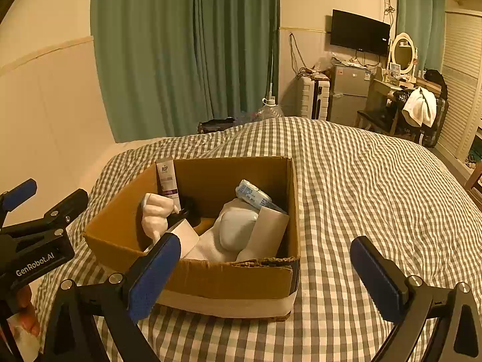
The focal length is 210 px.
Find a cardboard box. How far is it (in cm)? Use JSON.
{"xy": [233, 278], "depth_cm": 13.2}
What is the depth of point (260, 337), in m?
0.162
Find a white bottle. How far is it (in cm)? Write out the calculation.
Position in the image: (266, 234)
Opposite edges: (251, 232), (279, 246)
Span in pixels = √((279 - 251)² + (246 - 232)²) = 31 px
Physical span ≈ 3.2 cm
Distance = focal length · physical span / span in pixels = 210 · 3.2 / 31 = 21.7 cm
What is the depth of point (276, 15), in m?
1.744
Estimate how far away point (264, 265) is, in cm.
13.2
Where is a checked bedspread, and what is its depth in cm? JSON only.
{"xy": [383, 193], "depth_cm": 47.1}
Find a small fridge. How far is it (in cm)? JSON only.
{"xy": [348, 89], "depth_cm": 183.4}
